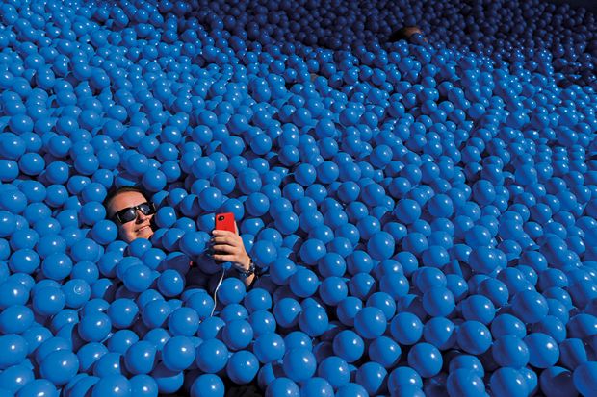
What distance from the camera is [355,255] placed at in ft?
5.62

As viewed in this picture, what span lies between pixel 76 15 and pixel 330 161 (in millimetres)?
2062

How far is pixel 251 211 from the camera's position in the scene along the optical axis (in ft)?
6.24

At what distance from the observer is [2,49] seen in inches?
103

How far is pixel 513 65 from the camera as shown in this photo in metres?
3.10

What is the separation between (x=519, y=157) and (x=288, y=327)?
1.48 metres

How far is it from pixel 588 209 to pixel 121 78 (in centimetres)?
239

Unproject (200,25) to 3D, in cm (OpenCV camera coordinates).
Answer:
(-68, -121, 324)

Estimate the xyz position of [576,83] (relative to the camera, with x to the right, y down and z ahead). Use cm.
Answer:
(180, -75, 300)

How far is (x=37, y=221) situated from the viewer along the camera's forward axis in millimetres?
1823

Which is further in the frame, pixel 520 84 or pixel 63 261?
pixel 520 84

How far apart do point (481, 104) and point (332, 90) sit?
0.86 meters

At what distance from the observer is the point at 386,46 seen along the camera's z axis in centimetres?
317

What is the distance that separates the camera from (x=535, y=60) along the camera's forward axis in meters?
3.19

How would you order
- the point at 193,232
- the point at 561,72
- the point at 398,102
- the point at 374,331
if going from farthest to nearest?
the point at 561,72
the point at 398,102
the point at 193,232
the point at 374,331

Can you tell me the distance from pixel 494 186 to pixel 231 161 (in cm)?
122

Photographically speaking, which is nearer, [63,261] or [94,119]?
[63,261]

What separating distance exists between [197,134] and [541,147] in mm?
1759

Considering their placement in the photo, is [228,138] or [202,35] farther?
[202,35]

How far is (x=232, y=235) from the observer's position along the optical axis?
1.55 m

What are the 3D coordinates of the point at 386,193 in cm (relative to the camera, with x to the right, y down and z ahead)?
(40, -2, 210)

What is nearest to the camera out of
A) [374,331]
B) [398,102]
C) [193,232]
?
[374,331]

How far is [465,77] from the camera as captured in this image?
9.17 ft
